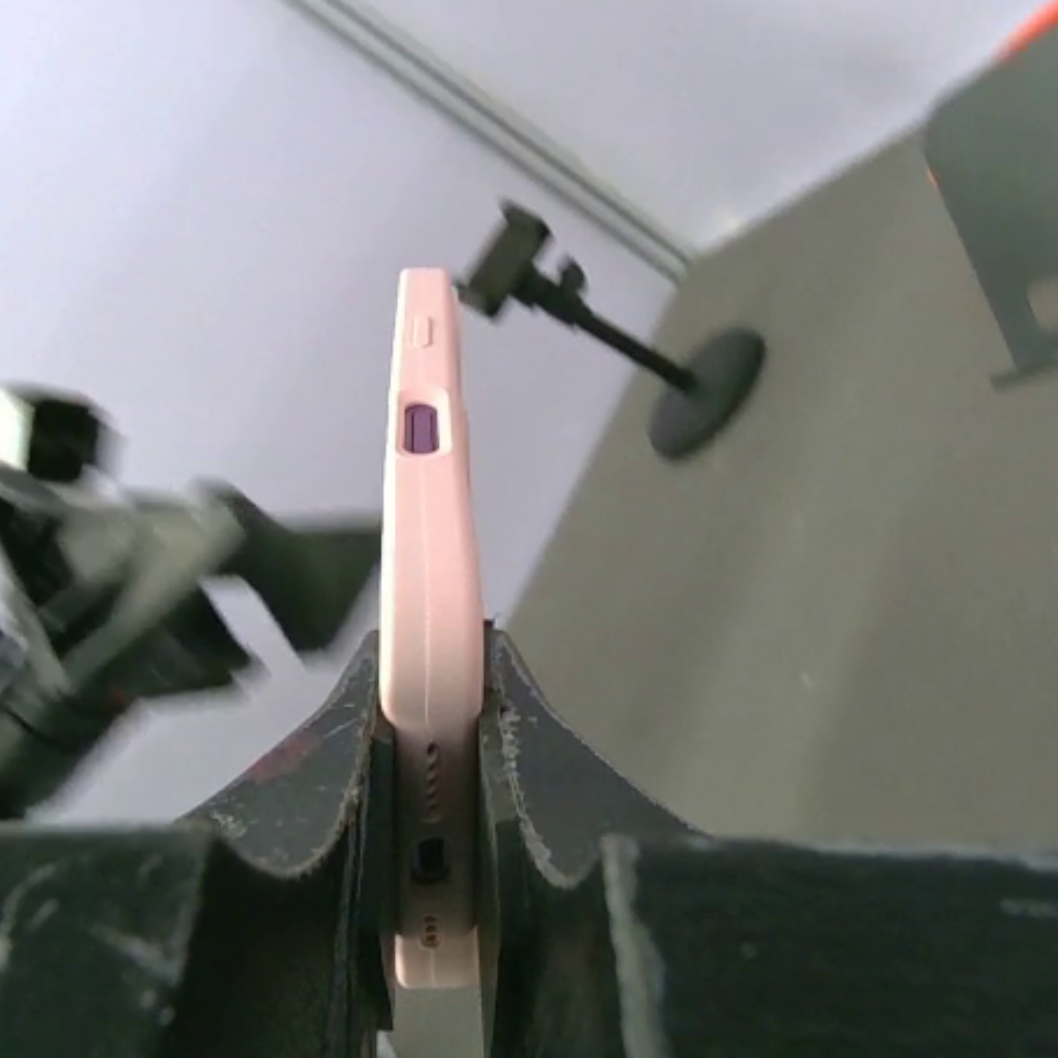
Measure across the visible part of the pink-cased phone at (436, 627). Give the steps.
Physical span ≈ 1.2 cm
Opposite edges: (382, 627), (482, 627)
Apparent span = 482 - 382 = 100 px
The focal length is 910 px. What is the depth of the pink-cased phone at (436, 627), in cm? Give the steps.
Depth = focal length · physical span / apparent span = 910 · 1.2 / 100 = 10.9 cm
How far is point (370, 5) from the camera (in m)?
0.83
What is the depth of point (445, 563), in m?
0.12
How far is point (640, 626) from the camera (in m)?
0.59
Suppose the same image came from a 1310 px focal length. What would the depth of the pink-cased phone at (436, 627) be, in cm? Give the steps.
Depth = focal length · physical span / apparent span = 1310 · 1.2 / 100 = 15.7 cm
